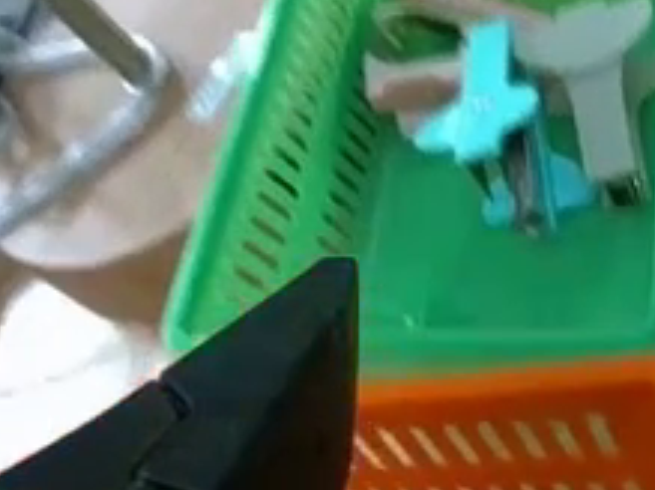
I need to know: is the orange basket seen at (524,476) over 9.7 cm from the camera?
Yep.

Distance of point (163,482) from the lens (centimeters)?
6.4 cm.

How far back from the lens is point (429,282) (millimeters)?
262 mm.

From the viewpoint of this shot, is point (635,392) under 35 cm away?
Yep.

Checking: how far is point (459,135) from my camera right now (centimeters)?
22.7 cm.

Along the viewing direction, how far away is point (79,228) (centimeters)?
29.7 cm.

